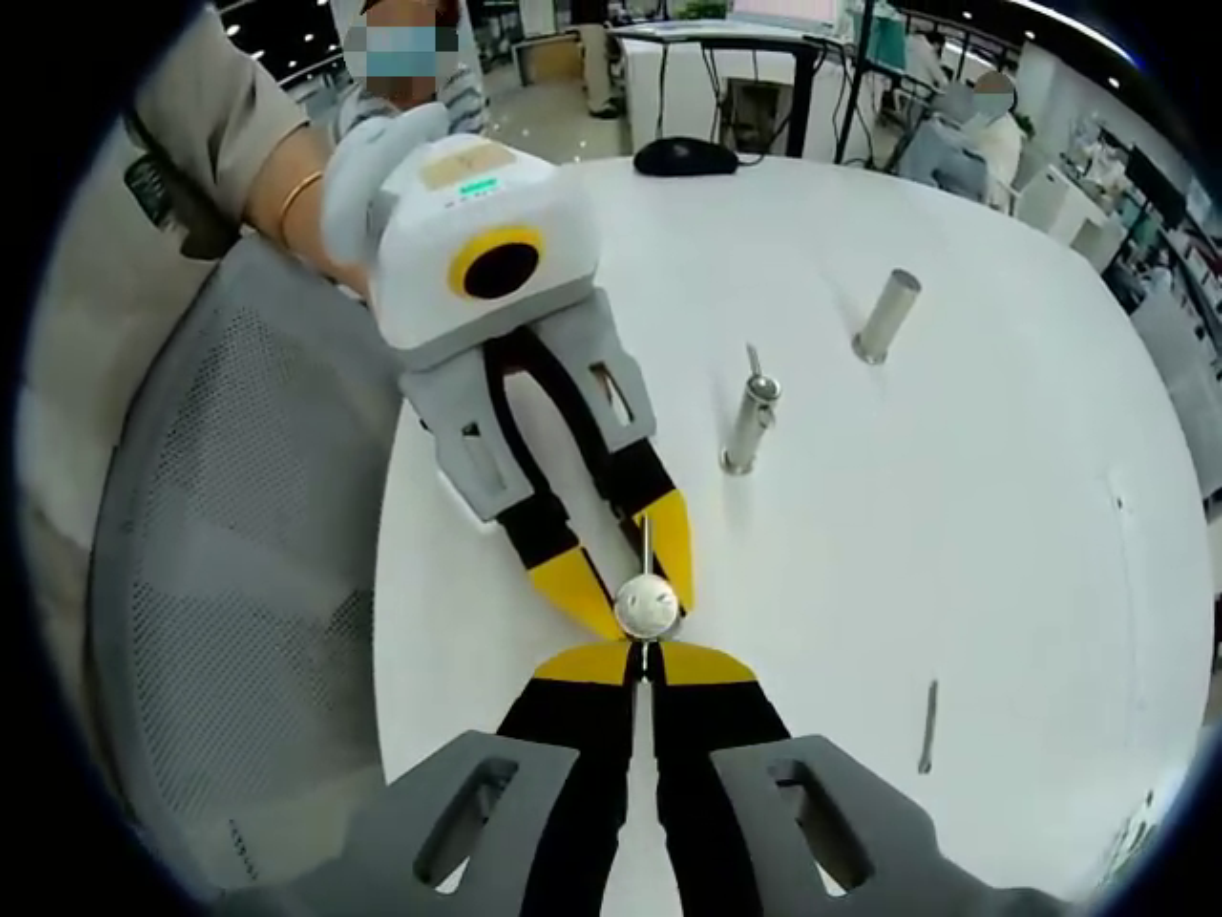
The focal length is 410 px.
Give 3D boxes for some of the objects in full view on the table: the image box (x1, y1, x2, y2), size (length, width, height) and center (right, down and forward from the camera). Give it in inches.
- silver metal cylinder: [722, 371, 781, 476], [0.6, 0.5, 2.5], [2.3, -0.4, 6.6] in

